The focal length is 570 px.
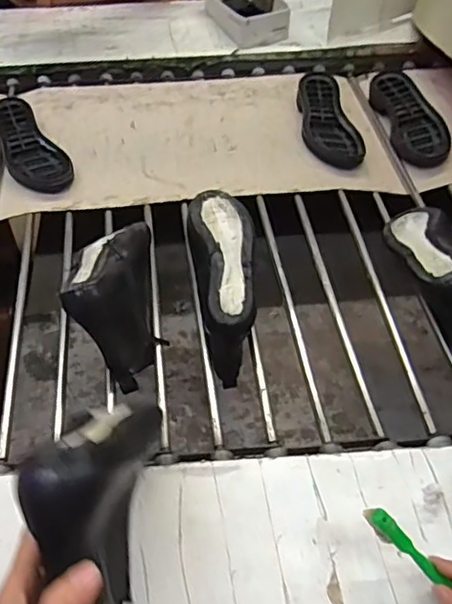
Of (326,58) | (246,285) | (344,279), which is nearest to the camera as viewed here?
(246,285)

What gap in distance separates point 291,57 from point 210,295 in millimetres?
673

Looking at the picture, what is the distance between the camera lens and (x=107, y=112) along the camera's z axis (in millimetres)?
1026

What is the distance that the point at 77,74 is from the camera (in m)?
1.103

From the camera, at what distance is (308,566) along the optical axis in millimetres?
482

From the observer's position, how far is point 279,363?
0.874 m

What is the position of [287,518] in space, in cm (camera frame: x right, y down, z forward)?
(5.7, 19.9, 51.1)

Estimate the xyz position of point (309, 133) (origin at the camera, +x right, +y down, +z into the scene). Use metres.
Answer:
(0.137, -0.275, 0.971)

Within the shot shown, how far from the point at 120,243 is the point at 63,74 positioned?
0.566 m

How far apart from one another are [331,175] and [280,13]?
16.29 inches

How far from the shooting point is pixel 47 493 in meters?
0.307

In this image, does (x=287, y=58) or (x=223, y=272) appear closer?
(x=223, y=272)

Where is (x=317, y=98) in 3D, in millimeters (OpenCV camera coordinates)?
(156, -348, 1019)

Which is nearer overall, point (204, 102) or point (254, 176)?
point (254, 176)

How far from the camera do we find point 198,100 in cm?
106.1

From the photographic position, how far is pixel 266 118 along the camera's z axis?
40.01 inches

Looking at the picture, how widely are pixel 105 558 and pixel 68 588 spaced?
38mm

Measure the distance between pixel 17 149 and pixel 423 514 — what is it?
79.4 cm

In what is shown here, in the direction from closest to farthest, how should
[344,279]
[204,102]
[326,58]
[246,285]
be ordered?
[246,285] < [344,279] < [204,102] < [326,58]

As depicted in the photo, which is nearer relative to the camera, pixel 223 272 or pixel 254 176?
pixel 223 272

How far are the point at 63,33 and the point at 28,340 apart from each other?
63.9cm

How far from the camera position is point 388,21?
121.5cm

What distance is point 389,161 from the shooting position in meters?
0.956
